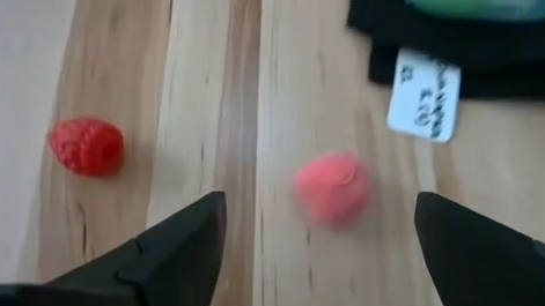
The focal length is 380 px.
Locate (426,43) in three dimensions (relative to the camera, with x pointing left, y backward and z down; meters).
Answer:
(-0.082, -0.192, -0.058)

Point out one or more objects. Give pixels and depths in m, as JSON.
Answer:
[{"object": "white tag", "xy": [426, 95], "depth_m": 0.190}, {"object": "red berry", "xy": [86, 146], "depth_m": 0.144}]

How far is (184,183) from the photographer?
0.546 feet

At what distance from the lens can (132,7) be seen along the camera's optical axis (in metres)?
0.188

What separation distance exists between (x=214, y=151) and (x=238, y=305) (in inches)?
2.62

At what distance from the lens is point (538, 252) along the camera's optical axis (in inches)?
2.64

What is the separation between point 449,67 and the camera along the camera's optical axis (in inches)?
7.59

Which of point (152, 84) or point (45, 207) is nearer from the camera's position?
point (45, 207)

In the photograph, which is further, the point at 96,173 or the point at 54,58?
the point at 54,58

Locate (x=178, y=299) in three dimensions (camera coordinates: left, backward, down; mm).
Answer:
(18, -73, 28)

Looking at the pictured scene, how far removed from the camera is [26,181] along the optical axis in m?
0.157

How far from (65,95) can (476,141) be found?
203mm

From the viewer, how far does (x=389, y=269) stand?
16.8 centimetres

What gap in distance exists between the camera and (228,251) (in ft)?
0.527

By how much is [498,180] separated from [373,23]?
10.6cm

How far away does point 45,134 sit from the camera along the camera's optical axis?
0.164 m

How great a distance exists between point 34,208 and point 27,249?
0.016 metres
